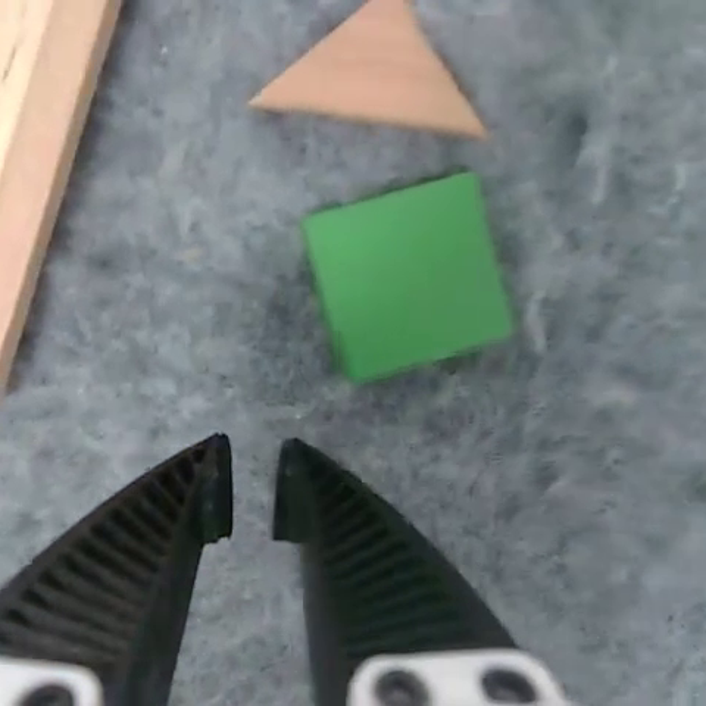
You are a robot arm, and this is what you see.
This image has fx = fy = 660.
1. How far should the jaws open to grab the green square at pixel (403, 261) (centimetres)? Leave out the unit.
3.6
